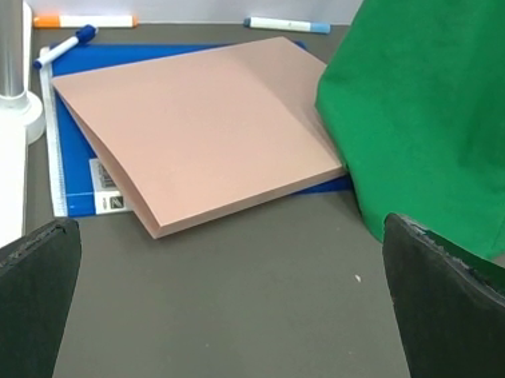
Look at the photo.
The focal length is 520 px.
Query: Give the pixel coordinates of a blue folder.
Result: 75,140
